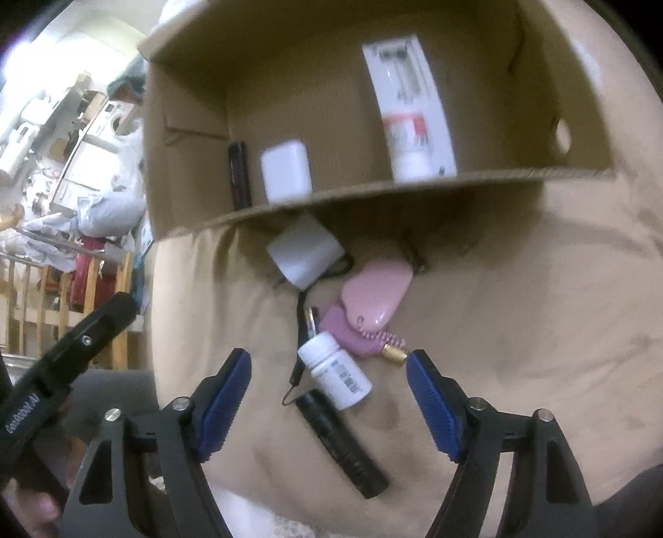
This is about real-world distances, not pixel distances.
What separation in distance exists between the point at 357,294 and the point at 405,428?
93 millimetres

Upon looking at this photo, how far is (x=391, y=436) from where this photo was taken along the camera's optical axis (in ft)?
0.470

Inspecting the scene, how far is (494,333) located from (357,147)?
0.160 m

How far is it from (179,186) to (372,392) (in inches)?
8.18

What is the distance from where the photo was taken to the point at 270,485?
176 mm

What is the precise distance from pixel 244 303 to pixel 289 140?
0.485 feet

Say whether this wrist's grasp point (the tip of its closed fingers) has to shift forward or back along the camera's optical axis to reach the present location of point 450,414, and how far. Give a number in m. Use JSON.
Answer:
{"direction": "back", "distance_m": 0.062}

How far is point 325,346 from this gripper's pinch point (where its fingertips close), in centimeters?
1.7

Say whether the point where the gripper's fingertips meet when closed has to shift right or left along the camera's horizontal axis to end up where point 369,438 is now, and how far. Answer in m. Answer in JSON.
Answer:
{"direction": "right", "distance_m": 0.028}

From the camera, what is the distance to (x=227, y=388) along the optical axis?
0.085m

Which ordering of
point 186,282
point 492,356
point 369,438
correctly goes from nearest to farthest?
point 492,356 → point 369,438 → point 186,282

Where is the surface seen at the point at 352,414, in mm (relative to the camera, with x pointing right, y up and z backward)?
(17, -87, -159)

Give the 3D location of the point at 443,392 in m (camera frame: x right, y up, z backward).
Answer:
(0.041, -0.037, -0.079)

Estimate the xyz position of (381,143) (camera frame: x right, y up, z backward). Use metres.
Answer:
(0.040, 0.105, -0.164)

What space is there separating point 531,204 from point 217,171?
0.826 ft

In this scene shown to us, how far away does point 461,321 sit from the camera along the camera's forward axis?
13.8cm

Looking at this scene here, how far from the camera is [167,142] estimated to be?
5.94 inches

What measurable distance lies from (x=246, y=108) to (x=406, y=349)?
249mm

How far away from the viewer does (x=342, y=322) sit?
164 millimetres

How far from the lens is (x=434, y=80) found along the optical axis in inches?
4.99

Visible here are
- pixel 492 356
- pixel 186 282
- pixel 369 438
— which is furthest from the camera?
pixel 186 282

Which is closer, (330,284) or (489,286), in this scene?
(489,286)

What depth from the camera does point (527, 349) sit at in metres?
0.115

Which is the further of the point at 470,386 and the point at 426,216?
the point at 426,216

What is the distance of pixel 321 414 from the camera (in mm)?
148

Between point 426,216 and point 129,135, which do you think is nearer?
point 426,216

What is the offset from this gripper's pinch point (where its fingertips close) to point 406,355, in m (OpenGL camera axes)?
(0.048, -0.006, -0.020)
